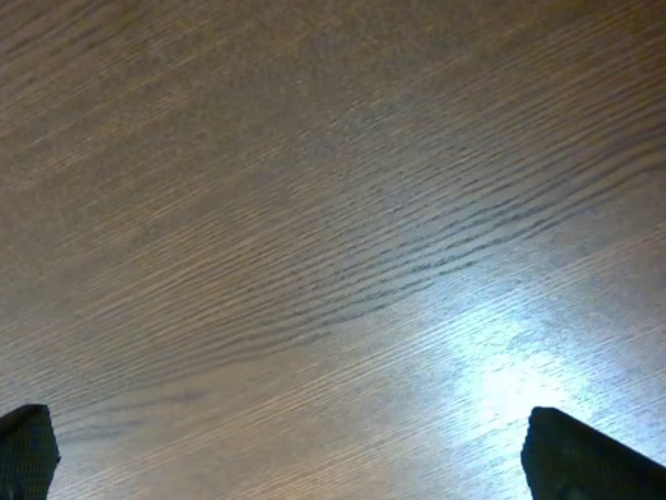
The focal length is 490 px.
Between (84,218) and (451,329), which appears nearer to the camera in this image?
(84,218)

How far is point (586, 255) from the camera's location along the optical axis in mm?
261

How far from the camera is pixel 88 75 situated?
20.3 cm

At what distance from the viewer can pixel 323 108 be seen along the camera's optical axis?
0.221 meters

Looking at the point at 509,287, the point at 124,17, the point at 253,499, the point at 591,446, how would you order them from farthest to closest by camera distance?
the point at 253,499
the point at 509,287
the point at 124,17
the point at 591,446

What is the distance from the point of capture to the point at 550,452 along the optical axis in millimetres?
90

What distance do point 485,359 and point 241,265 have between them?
14.1 cm

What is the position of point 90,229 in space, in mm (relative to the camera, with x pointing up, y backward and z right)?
(10, -224, -116)

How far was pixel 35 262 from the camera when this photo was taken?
0.738 ft

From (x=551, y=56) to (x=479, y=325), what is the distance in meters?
0.133

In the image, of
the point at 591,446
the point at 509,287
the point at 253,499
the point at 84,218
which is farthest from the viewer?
the point at 253,499

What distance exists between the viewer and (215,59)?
209 mm

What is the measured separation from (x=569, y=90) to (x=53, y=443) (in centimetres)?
24.2

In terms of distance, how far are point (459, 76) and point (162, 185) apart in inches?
5.63

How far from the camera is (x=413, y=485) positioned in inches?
11.59

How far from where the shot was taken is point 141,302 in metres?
0.238

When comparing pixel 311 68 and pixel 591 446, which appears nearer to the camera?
pixel 591 446

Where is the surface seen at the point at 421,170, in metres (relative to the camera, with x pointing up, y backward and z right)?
(0.037, -0.236, 0.041)

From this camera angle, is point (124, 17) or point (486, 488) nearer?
point (124, 17)

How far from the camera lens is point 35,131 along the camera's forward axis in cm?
20.7

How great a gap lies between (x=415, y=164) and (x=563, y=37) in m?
0.083

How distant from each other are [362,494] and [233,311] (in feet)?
0.459

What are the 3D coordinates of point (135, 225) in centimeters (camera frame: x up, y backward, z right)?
(1.2, -22.6, -9.4)
